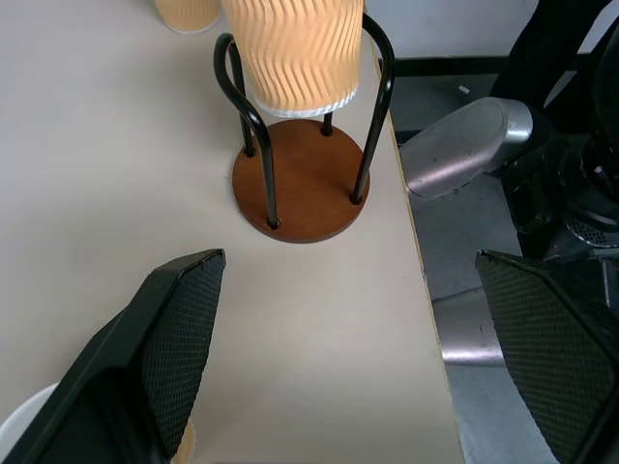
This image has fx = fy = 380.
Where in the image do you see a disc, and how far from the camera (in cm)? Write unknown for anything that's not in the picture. <301, 185>, 28.3 cm
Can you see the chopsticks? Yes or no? No
